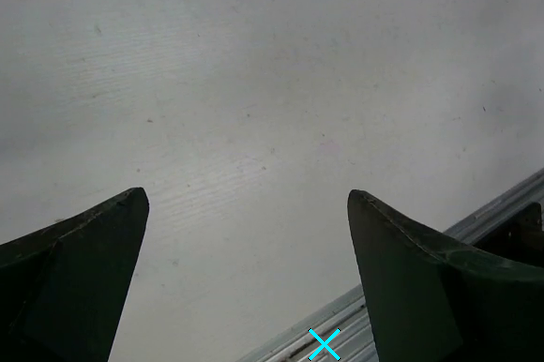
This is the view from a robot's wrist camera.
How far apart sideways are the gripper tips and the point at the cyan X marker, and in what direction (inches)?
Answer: Right 3.3 in
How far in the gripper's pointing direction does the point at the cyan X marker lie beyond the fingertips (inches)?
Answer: 0.9 in
